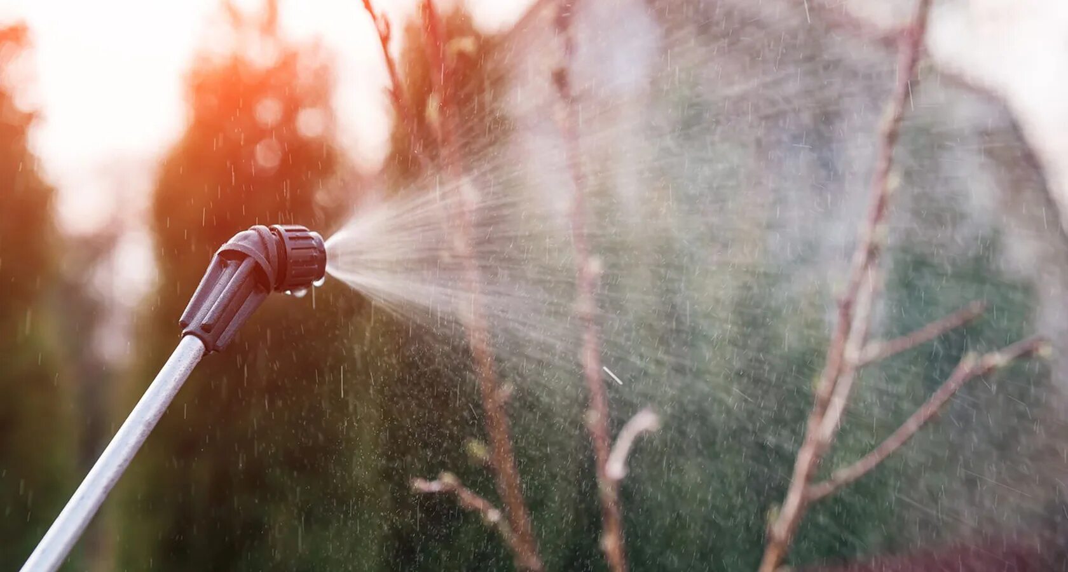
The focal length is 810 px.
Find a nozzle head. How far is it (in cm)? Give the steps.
Pixel: (251, 279)
Endpoints: (182, 332), (317, 232)
Size in pixels = √((317 − 182)² + (332 − 232)²) = 168 px
Real size ≈ 5.9 cm
Depth = focal length × real size ÷ size in pixels = 810 × 5.9 ÷ 168 = 28.4 cm
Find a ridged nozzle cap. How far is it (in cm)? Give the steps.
Pixel: (299, 257)
Endpoints: (296, 224), (301, 287)
Size in pixels = √((301 − 296)² + (287 − 224)²) = 63 px
Real size ≈ 2.4 cm
Depth = focal length × real size ÷ size in pixels = 810 × 2.4 ÷ 63 = 30.9 cm
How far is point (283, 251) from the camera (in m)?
0.296
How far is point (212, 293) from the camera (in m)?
0.279
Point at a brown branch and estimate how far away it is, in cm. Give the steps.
Pixel: (925, 412)
Endpoints: (810, 499), (1038, 337)
Size in pixels = √((1038 − 810)² + (499 − 337)²) = 280 px
Real size ≈ 9.8 cm
Depth = focal length × real size ÷ size in pixels = 810 × 9.8 ÷ 280 = 28.4 cm
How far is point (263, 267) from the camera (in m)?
0.287
